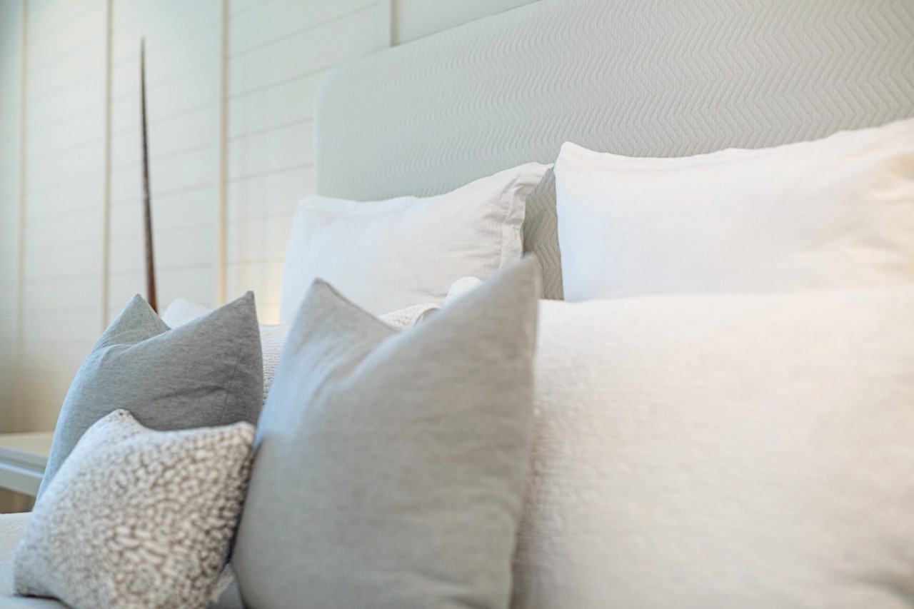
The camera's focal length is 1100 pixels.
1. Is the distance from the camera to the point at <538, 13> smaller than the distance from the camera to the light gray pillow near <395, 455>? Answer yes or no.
No
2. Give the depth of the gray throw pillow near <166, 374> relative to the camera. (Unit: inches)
72 inches
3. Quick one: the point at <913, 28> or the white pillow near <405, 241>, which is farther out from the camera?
The white pillow near <405, 241>
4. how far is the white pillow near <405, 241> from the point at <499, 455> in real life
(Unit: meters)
1.08 meters
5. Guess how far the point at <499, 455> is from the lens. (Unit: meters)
1.39 meters
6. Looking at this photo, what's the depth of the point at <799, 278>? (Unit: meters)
1.73 meters
